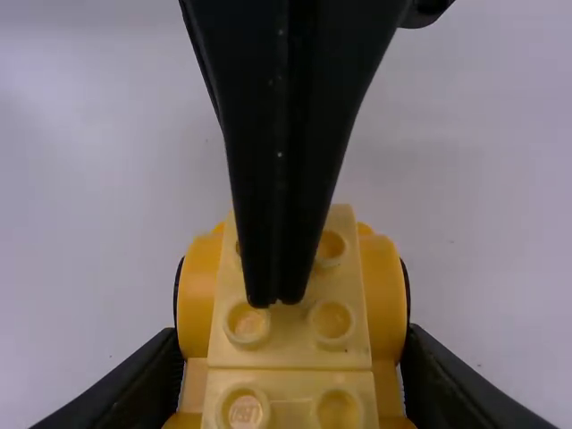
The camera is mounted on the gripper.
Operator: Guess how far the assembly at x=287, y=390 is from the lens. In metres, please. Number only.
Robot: 0.062
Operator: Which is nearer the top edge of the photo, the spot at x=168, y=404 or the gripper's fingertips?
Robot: the gripper's fingertips
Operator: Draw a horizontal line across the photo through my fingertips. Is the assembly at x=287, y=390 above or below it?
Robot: below
